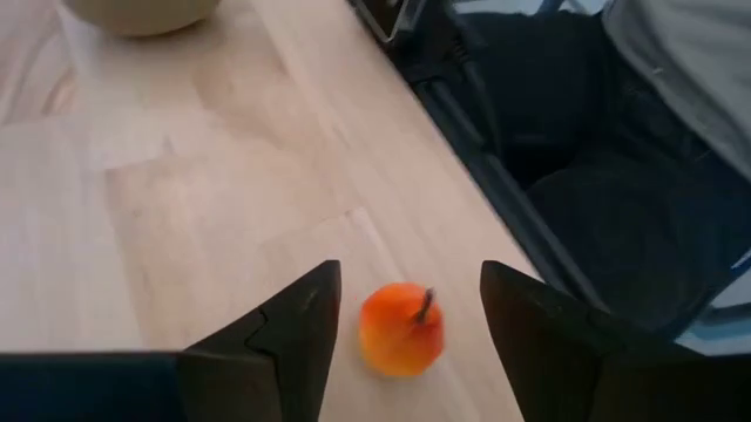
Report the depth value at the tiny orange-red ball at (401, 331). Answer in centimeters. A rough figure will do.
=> I'd estimate 12 cm.
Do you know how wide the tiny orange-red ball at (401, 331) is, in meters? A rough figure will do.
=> Just about 0.03 m.
